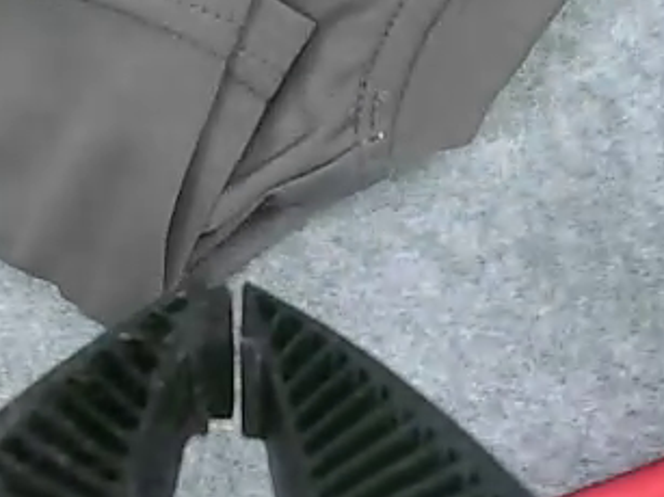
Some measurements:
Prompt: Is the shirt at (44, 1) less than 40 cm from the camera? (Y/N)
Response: Y

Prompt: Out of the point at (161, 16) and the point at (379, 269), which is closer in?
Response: the point at (161, 16)

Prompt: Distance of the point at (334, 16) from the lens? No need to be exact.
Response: 21 cm

